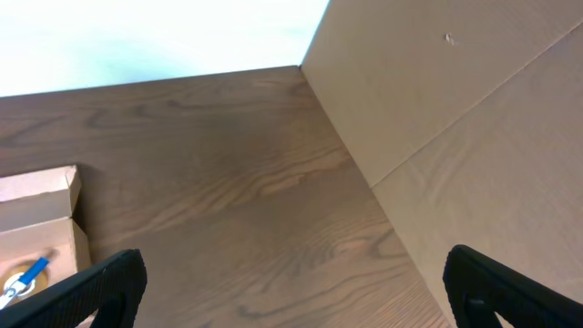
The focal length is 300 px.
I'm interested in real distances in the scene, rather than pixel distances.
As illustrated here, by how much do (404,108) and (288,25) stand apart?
1.176 feet

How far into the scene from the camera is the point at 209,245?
55.8 cm

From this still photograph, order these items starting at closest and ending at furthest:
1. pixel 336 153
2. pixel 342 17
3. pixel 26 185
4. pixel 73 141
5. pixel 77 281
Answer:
pixel 77 281
pixel 26 185
pixel 73 141
pixel 342 17
pixel 336 153

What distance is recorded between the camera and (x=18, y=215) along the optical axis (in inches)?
16.98

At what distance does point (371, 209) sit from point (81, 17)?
0.700 metres

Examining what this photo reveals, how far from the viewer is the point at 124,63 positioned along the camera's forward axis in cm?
62.5

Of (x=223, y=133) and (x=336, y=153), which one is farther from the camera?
(x=336, y=153)

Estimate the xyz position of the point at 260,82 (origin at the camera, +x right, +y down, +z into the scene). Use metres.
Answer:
(-0.078, -0.218, 0.804)

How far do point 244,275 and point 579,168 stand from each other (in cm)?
53.2

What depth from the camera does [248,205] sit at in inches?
24.46

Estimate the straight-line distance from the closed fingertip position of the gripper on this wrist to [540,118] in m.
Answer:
0.475

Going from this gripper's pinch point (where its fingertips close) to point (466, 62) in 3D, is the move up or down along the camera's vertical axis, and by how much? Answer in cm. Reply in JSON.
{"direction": "up", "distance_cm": 19.6}

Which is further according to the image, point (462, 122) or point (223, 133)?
point (223, 133)

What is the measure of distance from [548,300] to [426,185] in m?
0.581

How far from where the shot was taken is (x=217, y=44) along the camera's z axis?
0.688 metres

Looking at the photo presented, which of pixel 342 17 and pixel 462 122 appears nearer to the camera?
pixel 462 122

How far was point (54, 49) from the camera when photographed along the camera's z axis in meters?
0.536

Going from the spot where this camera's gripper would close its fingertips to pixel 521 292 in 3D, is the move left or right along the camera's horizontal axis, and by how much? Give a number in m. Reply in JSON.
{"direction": "right", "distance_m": 0.053}

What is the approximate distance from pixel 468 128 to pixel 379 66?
8.95 inches

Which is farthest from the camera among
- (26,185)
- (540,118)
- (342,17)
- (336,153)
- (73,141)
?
(336,153)

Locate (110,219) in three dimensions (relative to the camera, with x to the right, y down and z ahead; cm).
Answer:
(-31.9, 10.1, 52.6)

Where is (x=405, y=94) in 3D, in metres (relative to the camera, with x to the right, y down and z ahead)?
(0.232, -0.136, 0.585)

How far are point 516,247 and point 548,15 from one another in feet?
1.112

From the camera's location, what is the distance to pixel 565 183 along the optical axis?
0.398m

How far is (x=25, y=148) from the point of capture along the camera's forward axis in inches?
21.14

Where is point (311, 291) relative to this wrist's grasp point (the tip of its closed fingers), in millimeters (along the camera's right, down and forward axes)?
(44, 217, 483)

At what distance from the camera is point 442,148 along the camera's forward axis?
54.6 cm
